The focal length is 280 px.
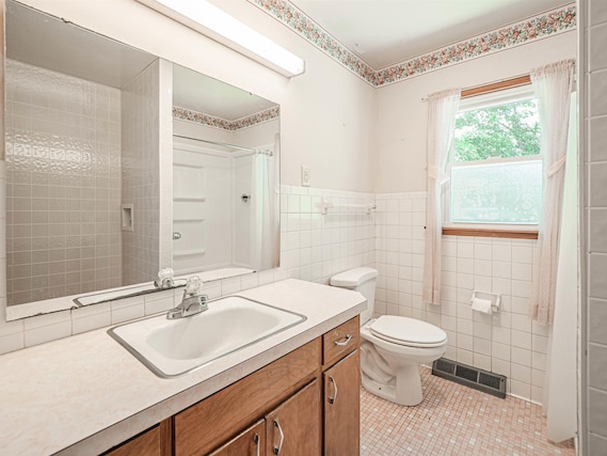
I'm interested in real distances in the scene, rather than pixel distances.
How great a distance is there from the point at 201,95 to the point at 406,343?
5.64 feet

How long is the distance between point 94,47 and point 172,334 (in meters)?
1.04

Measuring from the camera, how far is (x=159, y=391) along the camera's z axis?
64 cm

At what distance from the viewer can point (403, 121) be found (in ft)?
7.64

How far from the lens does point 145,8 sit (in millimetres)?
1116

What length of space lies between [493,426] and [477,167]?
5.47ft

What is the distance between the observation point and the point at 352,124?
2238mm

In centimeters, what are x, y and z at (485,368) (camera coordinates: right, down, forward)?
(131, 101, 200)

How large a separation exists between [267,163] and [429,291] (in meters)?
1.55

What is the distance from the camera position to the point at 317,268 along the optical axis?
6.23 feet

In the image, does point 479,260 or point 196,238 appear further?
point 479,260

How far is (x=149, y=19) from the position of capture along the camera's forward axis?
113 centimetres

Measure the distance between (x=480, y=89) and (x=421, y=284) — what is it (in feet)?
4.90

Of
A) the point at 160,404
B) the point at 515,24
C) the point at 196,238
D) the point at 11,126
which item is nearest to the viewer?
the point at 160,404

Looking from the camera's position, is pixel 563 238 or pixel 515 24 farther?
pixel 515 24

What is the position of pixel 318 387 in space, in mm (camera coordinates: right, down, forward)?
(57, 587, 1047)

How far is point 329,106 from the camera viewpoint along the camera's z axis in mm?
1994

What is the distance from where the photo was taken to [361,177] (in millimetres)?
2336

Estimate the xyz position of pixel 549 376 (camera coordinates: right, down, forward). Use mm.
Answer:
(1420, 853, 1597)

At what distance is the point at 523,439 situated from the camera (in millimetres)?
1516

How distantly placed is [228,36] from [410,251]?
6.26 feet

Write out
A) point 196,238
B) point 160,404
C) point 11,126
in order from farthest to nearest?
point 196,238
point 11,126
point 160,404

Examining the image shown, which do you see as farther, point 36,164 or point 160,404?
point 36,164
